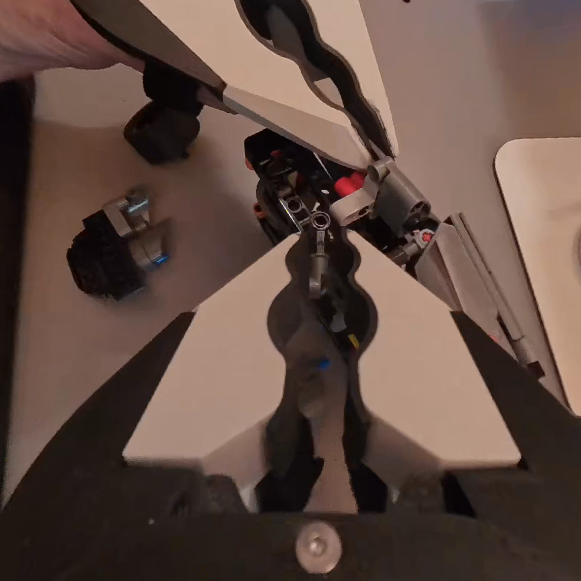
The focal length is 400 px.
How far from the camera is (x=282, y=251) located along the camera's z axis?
117 mm

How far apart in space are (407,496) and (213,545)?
0.027 metres

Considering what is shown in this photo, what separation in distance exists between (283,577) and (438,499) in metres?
0.024

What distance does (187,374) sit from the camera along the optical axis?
8.1cm

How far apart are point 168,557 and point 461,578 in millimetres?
35

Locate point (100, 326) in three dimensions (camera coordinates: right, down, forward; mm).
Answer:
(-109, 20, 244)

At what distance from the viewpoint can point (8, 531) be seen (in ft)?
0.195

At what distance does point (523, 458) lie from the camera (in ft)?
0.204

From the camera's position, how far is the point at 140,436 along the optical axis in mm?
70

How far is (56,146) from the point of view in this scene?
0.274 metres

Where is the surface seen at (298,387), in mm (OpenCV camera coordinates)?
(7, 56, 240)

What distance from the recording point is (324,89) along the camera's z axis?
30.0cm

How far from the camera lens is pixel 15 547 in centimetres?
5.8

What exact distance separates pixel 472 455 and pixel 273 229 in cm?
15.1

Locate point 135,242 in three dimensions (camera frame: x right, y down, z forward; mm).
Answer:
(-92, -31, 248)

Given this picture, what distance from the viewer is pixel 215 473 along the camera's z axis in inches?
2.58
